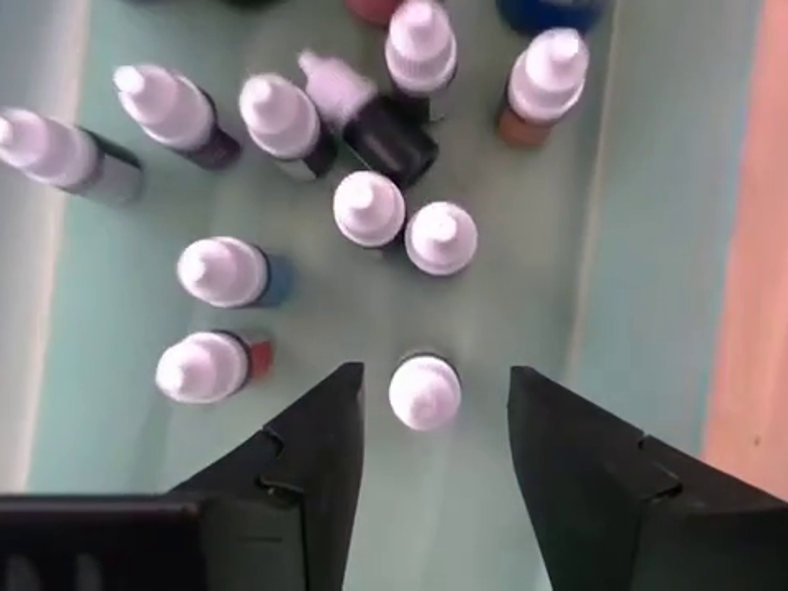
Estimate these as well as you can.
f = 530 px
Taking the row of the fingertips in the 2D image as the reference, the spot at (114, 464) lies below it.
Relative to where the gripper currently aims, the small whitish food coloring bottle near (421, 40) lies 0.5 centimetres to the left and 7.0 centimetres up.
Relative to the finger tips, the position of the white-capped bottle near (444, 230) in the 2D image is higher.
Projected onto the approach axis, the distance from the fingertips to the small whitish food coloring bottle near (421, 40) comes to 4.0 centimetres.
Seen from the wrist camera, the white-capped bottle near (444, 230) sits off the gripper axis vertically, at 2.9 centimetres up.
